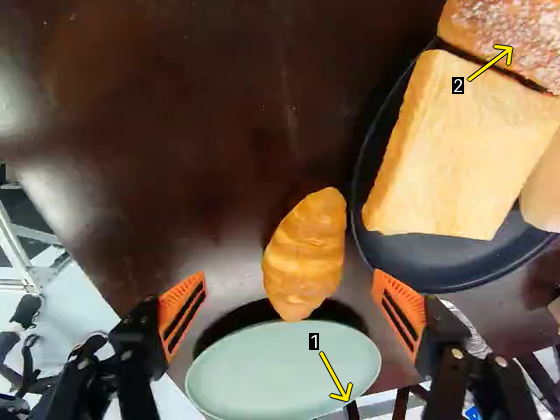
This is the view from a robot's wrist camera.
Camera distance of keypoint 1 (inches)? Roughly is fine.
I'd say 13 inches.
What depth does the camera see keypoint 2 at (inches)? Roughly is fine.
That's 4 inches.
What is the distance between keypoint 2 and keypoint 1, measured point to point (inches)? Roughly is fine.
The distance is about 17 inches.
